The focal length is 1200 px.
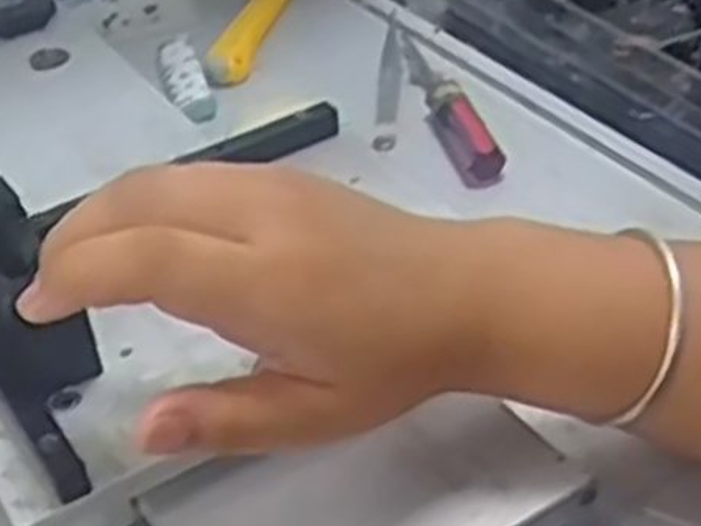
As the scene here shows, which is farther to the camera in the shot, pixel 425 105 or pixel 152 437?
pixel 425 105

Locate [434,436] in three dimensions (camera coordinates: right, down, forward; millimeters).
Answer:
(28, 58, 401)

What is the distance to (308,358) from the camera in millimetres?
330

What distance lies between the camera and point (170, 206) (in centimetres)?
32.2

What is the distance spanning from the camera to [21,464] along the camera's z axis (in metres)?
0.377

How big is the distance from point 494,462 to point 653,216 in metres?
0.175

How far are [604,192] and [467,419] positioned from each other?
17.0 cm

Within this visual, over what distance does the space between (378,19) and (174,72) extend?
0.117m

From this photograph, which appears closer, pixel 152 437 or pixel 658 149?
pixel 152 437

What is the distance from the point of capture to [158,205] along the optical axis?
321 millimetres

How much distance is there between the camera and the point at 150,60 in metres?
0.647

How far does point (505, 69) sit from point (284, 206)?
0.300 meters

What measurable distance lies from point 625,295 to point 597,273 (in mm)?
11

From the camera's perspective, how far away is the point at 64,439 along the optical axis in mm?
367

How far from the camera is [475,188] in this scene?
0.541m

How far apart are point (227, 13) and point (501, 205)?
8.99 inches

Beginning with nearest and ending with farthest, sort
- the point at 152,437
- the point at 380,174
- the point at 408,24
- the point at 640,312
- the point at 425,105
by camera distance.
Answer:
the point at 152,437, the point at 640,312, the point at 380,174, the point at 425,105, the point at 408,24

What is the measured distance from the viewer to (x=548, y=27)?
59.5 centimetres

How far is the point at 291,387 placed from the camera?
33.6 centimetres

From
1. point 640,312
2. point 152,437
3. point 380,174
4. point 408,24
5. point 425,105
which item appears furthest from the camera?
point 408,24

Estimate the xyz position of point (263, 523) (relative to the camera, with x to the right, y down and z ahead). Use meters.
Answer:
(-0.027, 0.081, 0.377)

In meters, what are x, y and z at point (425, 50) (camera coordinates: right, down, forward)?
(0.039, -0.110, 0.625)

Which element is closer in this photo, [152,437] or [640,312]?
[152,437]
